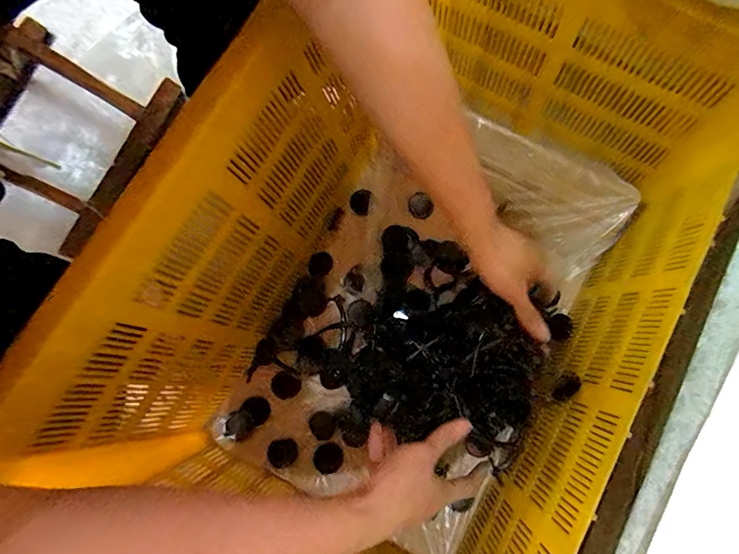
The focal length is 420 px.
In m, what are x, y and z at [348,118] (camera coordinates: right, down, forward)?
(-0.021, -0.176, 0.472)

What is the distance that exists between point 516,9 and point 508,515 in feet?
1.673

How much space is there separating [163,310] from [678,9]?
1.598 feet

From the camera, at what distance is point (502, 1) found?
1.290 ft

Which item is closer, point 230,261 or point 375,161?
point 230,261

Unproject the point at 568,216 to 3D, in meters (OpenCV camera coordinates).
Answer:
(0.249, -0.075, 0.498)

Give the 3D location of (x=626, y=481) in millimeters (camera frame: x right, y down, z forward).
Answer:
(276, 220, 421)

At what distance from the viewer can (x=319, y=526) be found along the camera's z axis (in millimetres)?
279

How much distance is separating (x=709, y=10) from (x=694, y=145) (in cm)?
14.3

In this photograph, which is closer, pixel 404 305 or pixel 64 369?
pixel 64 369

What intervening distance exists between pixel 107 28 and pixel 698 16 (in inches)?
31.13

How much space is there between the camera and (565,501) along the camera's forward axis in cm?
34.7

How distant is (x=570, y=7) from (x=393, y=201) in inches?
11.35

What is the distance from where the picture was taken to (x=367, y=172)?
0.562m

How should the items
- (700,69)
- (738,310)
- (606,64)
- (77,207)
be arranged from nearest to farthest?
(738,310), (700,69), (606,64), (77,207)

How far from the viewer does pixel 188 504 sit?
0.278m

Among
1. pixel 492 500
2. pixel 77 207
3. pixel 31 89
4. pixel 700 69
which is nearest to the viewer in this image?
pixel 700 69

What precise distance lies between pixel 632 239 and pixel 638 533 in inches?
13.14

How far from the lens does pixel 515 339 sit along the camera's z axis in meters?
0.503

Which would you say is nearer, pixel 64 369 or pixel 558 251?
pixel 64 369

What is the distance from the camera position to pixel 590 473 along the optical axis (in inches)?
13.26

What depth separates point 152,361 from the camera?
1.320 feet

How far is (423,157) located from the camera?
1.079 ft
